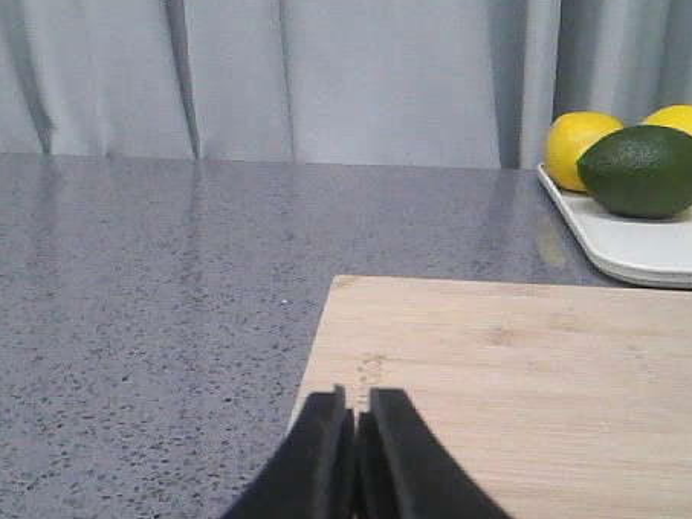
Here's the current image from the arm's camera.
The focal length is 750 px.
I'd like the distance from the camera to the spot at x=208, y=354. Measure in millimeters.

about 341 millimeters

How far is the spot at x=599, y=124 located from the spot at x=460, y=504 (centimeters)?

about 54.3 centimeters

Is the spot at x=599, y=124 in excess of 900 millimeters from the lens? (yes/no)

no

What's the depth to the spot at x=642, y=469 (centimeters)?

about 24.4 centimeters

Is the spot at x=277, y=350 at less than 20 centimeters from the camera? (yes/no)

no

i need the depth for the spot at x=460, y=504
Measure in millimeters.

about 82 millimeters

